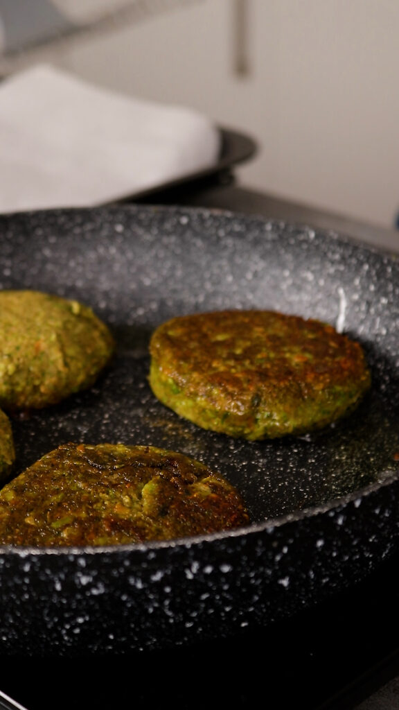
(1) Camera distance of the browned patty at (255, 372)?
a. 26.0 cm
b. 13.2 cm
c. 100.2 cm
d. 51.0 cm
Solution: d. 51.0 cm
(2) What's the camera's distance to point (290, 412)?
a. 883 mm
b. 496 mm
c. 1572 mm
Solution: b. 496 mm
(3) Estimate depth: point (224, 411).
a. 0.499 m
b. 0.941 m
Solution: a. 0.499 m
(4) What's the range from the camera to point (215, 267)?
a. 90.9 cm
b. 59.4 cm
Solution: b. 59.4 cm
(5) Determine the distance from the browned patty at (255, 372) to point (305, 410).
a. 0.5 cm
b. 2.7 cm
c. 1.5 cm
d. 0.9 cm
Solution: b. 2.7 cm
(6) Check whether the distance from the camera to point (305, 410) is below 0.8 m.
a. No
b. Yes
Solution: b. Yes
